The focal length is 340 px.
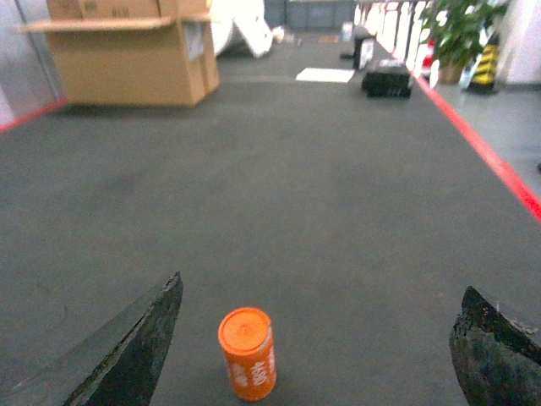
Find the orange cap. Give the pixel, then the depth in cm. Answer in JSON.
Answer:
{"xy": [247, 353], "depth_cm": 27.6}

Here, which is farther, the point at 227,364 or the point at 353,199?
the point at 353,199

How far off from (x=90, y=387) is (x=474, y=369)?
90mm

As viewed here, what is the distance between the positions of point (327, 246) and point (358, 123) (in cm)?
54.4

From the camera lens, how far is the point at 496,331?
0.081 m

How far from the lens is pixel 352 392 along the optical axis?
1.069ft

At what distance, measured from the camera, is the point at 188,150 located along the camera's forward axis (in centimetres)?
81.8

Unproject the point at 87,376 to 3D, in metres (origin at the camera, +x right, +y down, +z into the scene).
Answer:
(-0.036, 0.031, 0.063)

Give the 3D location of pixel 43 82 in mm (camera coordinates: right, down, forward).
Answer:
(-809, -445, 1169)

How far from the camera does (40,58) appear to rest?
45.43 inches

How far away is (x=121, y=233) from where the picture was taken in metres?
0.550

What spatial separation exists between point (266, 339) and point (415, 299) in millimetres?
223

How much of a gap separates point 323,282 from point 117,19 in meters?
1.022

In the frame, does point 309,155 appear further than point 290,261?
Yes

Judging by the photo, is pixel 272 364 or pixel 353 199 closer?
pixel 272 364

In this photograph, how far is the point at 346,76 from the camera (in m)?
1.372

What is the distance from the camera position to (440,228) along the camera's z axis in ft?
1.765

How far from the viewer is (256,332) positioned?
289mm
